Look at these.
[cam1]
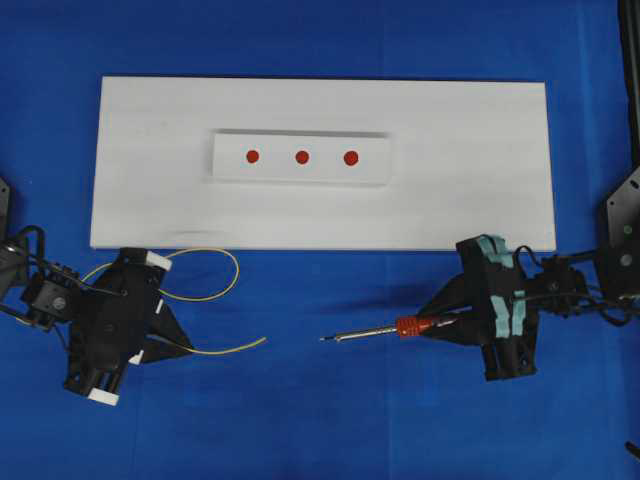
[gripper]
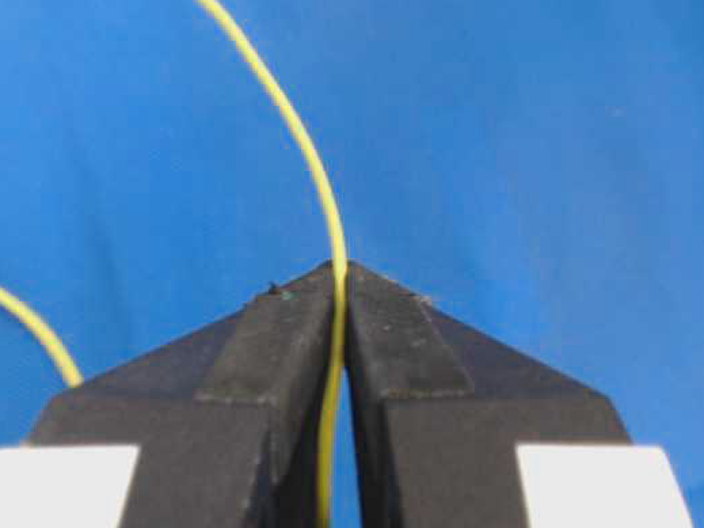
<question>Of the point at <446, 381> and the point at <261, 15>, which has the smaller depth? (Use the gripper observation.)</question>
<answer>Comparing the point at <446, 381> with the point at <261, 15>, the nearer to the camera is the point at <446, 381>.</answer>
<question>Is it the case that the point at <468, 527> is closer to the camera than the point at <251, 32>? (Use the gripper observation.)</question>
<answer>Yep</answer>
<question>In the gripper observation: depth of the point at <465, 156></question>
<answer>The camera is separated from the point at <465, 156> by 24.5 centimetres.</answer>
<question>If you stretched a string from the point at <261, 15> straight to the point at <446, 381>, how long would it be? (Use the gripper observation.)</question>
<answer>The straight-line distance between the point at <261, 15> and the point at <446, 381> is 18.2 centimetres.</answer>
